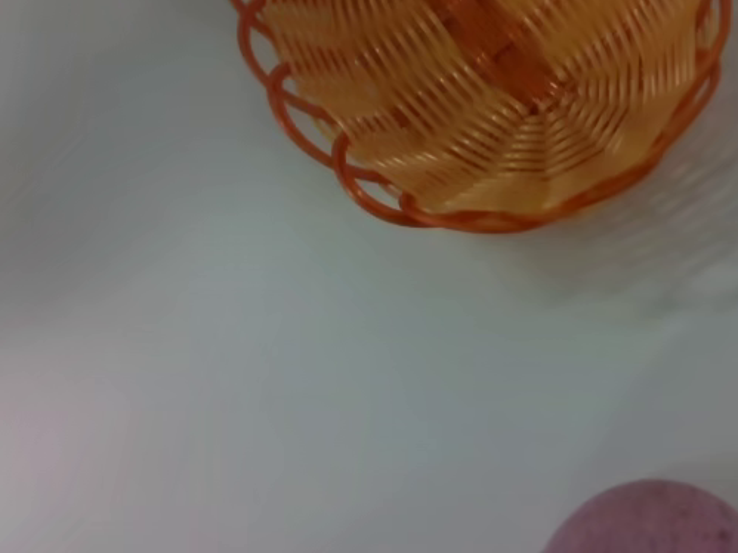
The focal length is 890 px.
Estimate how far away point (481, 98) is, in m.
0.276
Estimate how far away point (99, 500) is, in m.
0.272
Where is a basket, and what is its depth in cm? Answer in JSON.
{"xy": [494, 21], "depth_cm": 28.4}
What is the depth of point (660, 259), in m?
0.246
